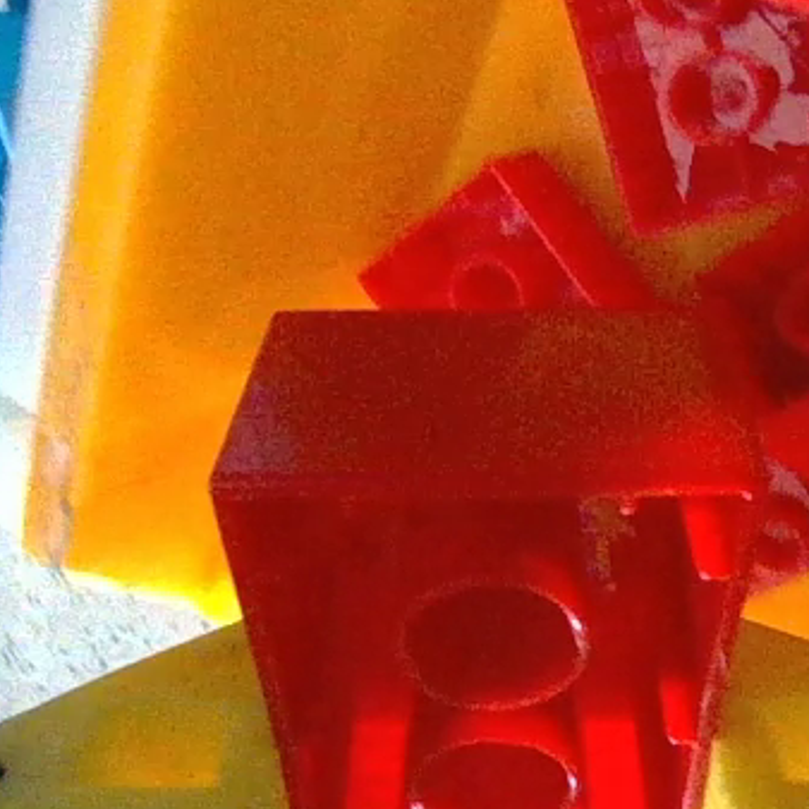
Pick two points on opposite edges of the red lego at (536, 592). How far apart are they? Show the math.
Physical span ~ 3.1 cm
Endpoints: (240, 592), (743, 592)
Span in pixels = 743 - 240 = 503 px
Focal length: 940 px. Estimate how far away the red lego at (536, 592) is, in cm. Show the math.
Distance from the camera = focal length * physical span / span in pixels = 940 * 3.1 / 503 = 5.8 cm
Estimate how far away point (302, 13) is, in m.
0.11
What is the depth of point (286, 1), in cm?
10.8
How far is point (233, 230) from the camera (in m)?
0.12
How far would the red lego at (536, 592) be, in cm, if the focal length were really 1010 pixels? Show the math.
Distance from the camera = focal length * physical span / span in pixels = 1010 * 3.1 / 503 = 6.2 cm
